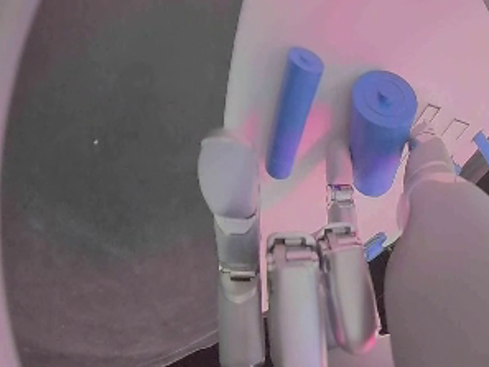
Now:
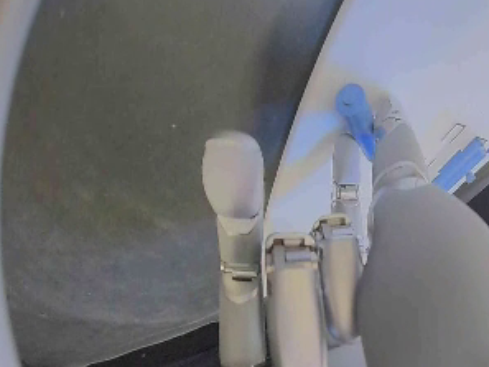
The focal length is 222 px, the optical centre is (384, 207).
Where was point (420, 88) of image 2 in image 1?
[374, 63]
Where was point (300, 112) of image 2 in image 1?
[224, 109]
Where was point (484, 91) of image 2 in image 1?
[459, 66]
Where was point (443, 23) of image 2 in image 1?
out of view
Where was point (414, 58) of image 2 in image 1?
[356, 24]
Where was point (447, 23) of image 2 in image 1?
out of view
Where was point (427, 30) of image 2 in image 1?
out of view
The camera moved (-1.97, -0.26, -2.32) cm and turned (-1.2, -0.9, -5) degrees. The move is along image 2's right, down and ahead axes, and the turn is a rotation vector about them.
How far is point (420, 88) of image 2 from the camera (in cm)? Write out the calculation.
Match in image 1: (374, 63)
Lens distortion: too large to triangulate
Depth by eye: about 12.2 cm
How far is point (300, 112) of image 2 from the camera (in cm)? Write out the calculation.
Match in image 1: (224, 109)
Lens distortion: too large to triangulate
Depth by eye: about 9.3 cm
